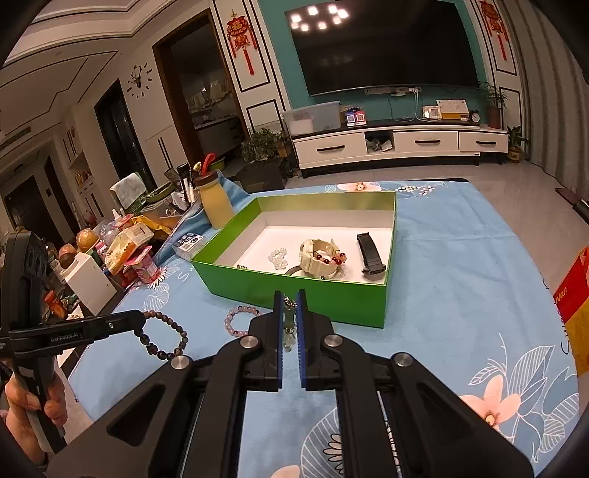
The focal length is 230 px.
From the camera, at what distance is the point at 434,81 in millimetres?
1326

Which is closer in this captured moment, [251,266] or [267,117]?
[251,266]

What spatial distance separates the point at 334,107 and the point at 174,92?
198.8 cm

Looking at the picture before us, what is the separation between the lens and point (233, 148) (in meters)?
3.62

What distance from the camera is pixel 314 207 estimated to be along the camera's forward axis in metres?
0.41

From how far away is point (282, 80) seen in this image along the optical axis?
1.74 m

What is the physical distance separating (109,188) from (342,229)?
3964 millimetres

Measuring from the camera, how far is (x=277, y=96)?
1.84 metres

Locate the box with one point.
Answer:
[295,291]

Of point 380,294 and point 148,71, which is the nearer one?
point 380,294

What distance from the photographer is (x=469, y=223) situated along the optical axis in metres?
0.32

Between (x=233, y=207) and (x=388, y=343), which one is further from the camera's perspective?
(x=233, y=207)

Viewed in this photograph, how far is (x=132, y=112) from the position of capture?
2.19 m

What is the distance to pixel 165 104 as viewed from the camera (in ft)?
6.83

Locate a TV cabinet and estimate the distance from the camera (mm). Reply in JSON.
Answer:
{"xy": [398, 145], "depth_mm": 1593}

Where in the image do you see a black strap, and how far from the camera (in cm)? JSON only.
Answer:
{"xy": [372, 254], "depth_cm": 29.2}

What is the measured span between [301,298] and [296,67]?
2.21 metres

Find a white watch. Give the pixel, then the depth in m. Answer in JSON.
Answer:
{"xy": [320, 257], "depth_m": 0.313}

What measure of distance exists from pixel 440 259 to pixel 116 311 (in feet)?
2.06

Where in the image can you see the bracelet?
(164, 336)

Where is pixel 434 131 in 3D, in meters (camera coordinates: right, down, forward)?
(1.159, -0.873, 1.417)

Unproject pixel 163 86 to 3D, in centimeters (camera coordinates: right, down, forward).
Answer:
(-153.5, -183.1, 193.3)

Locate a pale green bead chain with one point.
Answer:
(288, 322)
